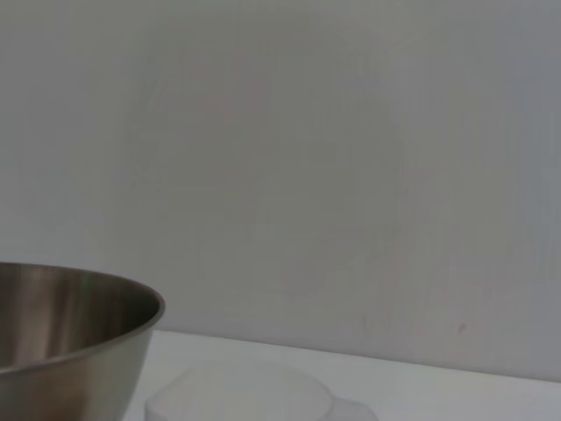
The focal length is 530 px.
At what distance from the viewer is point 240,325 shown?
521mm

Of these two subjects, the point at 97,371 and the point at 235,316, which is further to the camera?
the point at 235,316

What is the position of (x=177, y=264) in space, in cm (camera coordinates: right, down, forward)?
(-10.7, 5.2, 52.2)

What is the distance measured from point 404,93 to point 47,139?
343mm

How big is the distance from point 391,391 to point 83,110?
0.379 meters

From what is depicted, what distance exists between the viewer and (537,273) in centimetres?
46.7

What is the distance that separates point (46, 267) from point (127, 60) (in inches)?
9.60

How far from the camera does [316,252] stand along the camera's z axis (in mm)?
497

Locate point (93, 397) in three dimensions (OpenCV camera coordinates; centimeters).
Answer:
(-7.1, 6.8, 19.6)

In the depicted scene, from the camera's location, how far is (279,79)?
1.569 feet

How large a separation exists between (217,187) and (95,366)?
32.2 cm

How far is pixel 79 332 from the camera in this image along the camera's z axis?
12.66 inches

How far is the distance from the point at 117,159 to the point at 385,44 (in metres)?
0.272

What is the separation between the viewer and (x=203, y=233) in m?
0.513

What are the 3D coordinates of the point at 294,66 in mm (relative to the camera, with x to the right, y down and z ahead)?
(8, -130, 474)

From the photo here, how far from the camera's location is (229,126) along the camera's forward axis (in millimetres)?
492

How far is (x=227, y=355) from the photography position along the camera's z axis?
1.576 ft

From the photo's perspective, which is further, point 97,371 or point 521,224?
point 521,224

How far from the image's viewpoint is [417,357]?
0.495 m

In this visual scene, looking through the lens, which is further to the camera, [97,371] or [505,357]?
[505,357]

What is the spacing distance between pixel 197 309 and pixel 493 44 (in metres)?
0.360
